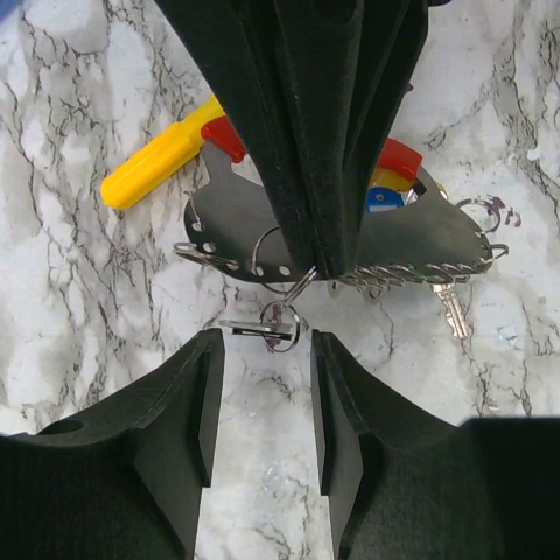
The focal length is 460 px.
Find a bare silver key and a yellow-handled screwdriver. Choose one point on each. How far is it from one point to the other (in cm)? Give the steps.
Bare silver key: pixel (448, 298), depth ≈ 23.6 cm
Yellow-handled screwdriver: pixel (179, 145), depth ≈ 23.3 cm
Gap across the image ≈ 15.9 cm
Depth gap = 23.6 − 23.3 = 0.3 cm
Total distance = √(gap across the image² + depth gap²) = √(15.9² + 0.3²) = 15.9 cm
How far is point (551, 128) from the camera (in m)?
0.24
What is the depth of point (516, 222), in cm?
23.5
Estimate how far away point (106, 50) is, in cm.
25.5
